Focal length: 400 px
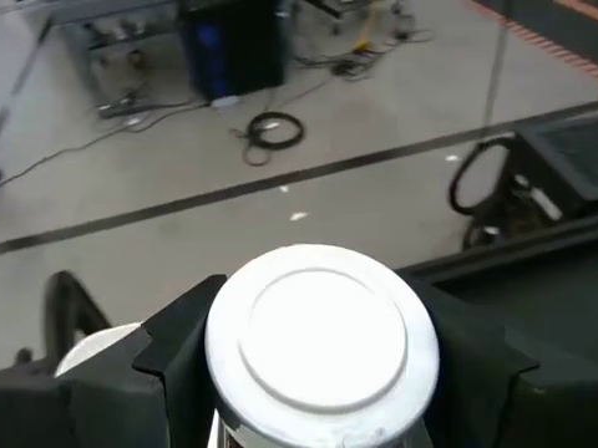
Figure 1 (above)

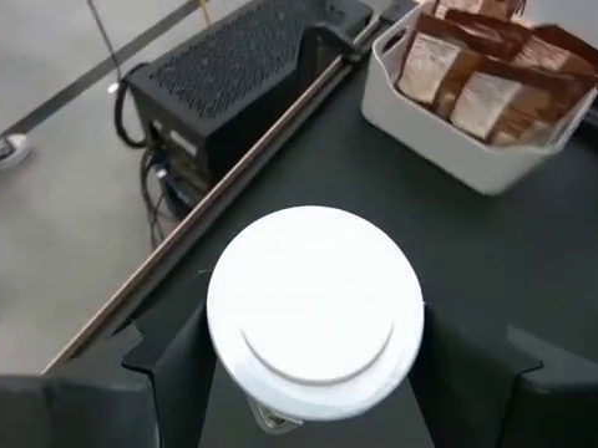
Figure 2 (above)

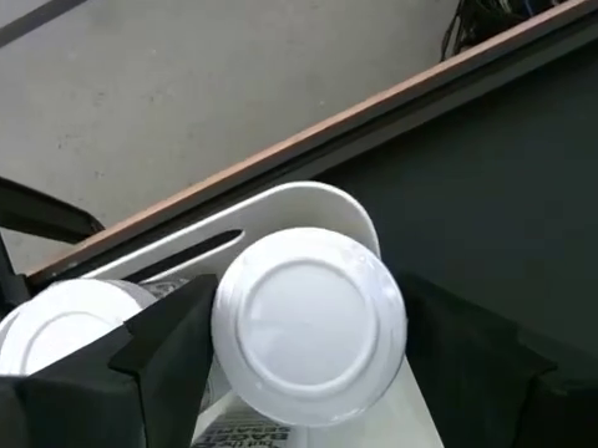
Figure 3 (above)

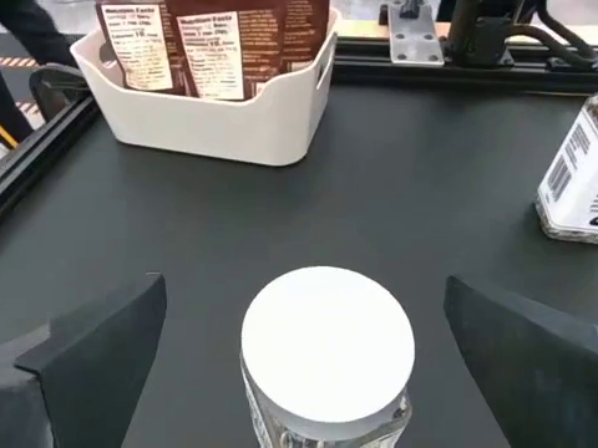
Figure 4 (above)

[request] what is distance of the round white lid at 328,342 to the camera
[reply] 10.4 centimetres
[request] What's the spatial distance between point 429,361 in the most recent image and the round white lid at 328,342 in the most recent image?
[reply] 13.0 centimetres
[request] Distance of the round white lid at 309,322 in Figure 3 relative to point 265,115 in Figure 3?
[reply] 111.5 centimetres
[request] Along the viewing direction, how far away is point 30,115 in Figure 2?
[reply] 147.3 centimetres
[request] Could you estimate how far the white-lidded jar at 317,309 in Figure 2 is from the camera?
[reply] 8.6 centimetres
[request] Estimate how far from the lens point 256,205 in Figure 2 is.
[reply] 38.4 centimetres
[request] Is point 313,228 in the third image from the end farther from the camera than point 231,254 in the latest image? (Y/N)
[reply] N
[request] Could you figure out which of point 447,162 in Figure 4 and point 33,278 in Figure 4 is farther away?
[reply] Point 447,162 in Figure 4
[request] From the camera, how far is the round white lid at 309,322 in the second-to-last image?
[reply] 8.7 centimetres
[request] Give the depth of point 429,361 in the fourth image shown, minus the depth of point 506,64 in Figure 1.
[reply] -211.3 centimetres
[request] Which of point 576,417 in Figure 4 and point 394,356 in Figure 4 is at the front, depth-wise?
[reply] Point 576,417 in Figure 4
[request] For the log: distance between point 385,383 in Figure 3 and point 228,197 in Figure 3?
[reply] 12.8 centimetres
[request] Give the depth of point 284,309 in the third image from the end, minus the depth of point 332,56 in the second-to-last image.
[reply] -107.7 centimetres
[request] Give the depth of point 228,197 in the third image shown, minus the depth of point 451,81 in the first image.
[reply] -204.9 centimetres
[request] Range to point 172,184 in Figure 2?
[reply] 100.5 centimetres
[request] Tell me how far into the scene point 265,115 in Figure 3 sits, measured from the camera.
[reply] 114.7 centimetres
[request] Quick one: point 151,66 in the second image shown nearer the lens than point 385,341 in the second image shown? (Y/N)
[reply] N
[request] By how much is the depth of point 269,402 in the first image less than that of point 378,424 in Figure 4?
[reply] 2.3 centimetres
